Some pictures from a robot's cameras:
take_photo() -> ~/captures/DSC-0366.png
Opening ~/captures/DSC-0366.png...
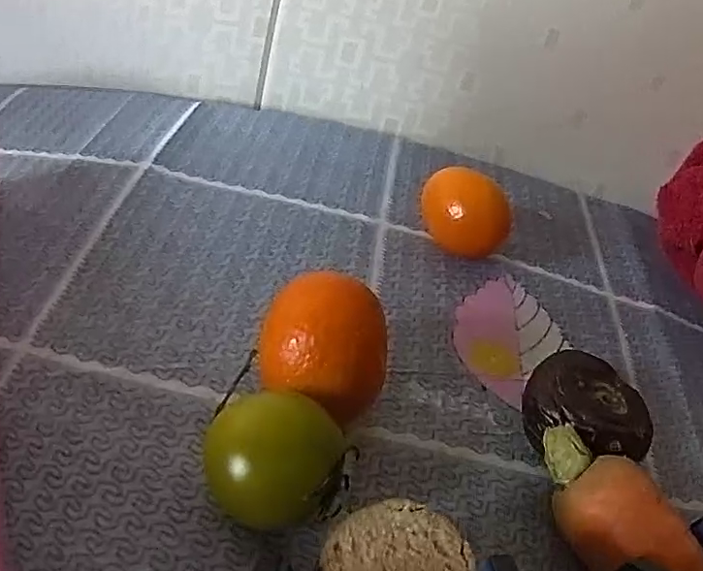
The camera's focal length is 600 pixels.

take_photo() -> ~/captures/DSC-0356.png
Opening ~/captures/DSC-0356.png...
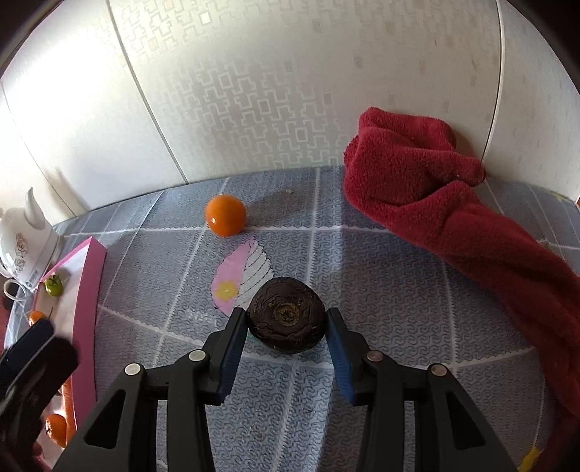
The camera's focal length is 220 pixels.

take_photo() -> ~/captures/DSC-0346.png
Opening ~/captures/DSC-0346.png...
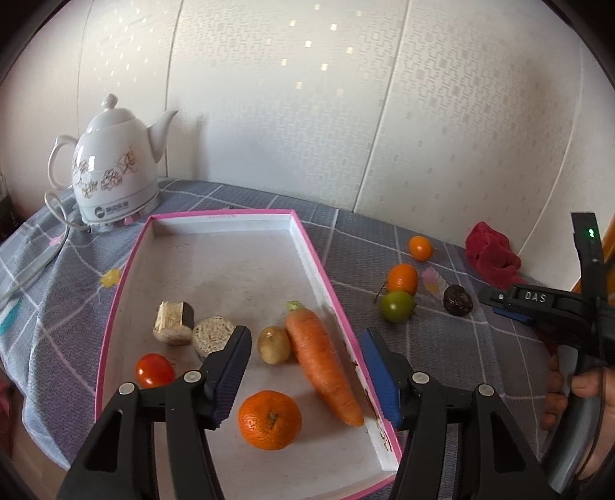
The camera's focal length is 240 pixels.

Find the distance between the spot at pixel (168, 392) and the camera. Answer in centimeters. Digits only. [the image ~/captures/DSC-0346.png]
6.3
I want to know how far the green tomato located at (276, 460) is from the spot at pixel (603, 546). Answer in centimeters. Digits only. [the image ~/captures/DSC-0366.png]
8.6
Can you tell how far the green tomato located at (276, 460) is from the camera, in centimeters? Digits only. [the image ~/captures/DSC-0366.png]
12.4
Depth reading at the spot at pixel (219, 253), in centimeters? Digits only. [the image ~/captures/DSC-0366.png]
21.3
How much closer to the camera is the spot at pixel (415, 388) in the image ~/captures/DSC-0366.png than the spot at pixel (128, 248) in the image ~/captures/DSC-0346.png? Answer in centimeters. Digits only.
4.8
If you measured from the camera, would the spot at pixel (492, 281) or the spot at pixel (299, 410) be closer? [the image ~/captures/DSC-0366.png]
spot at pixel (299, 410)
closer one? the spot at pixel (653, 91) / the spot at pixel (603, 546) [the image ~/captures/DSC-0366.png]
spot at pixel (603, 546)
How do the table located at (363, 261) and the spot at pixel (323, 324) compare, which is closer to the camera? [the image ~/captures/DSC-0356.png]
spot at pixel (323, 324)
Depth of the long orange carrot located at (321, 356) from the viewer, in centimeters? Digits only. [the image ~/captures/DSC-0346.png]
15.8
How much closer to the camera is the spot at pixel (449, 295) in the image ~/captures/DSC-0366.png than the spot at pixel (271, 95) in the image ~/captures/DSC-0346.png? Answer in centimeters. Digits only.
7.4
